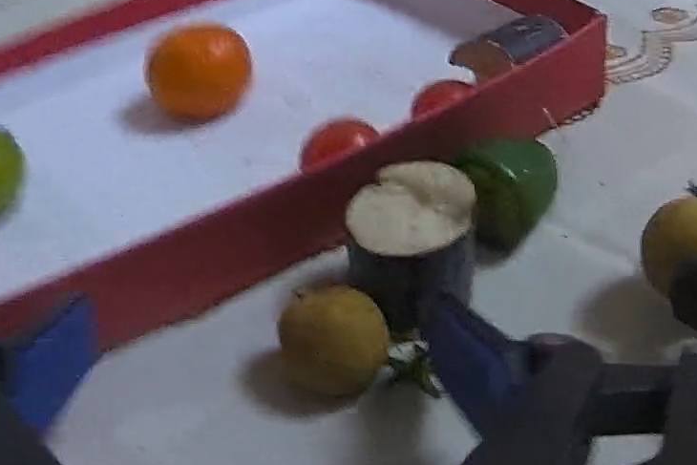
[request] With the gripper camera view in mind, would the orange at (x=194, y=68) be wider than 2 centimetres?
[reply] yes
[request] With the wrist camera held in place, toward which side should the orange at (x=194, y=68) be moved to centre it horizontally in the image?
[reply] right
